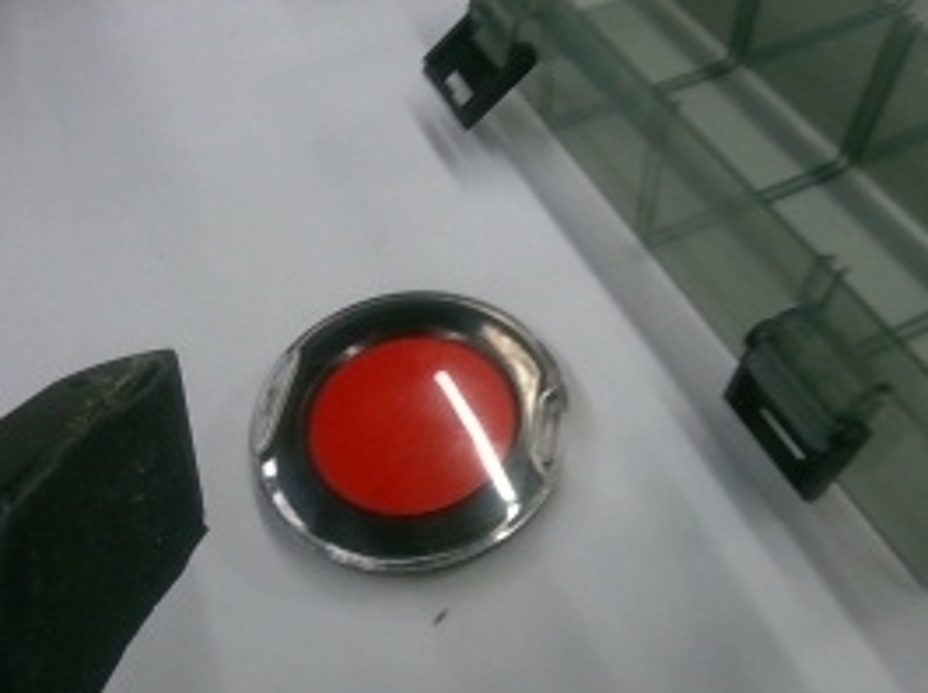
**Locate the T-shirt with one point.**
I'd need a view that shows the T-shirt, and this one doesn't.

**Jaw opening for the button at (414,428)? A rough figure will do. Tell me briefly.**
6 centimetres wide.

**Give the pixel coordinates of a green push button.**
I can't answer that: there isn't a green push button in the photo.

